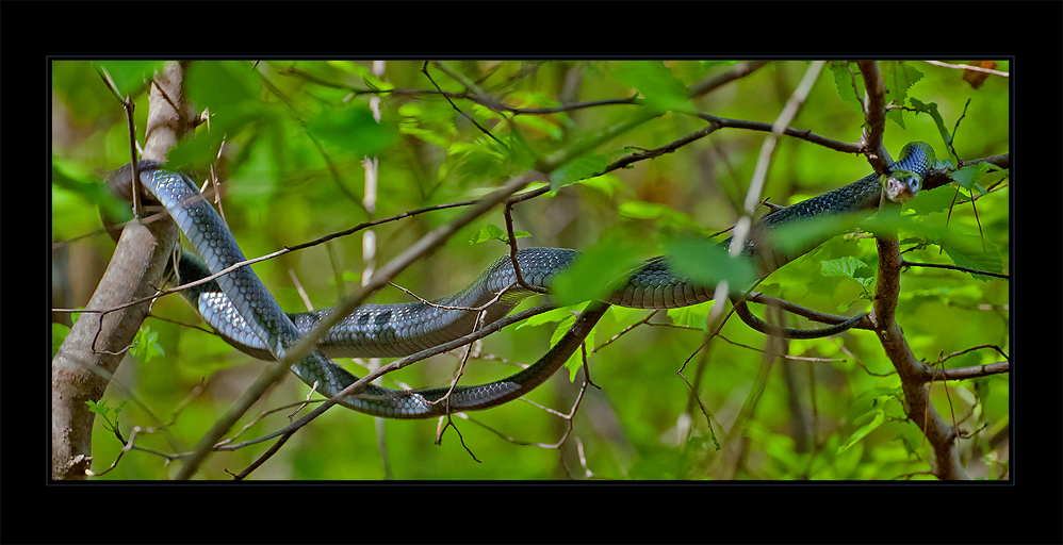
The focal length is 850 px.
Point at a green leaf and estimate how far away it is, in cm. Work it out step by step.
Position in the image: (708, 263)
Opposite edges: (665, 249), (755, 278)
Size in pixels = sqrt((755 - 665)^2 + (278 - 249)^2) = 95 px
Physical size: about 6.5 cm
Depth = focal length * physical size / size in pixels = 850 * 6.5 / 95 = 58.2 cm
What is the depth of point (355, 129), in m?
0.695
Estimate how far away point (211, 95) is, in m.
0.640
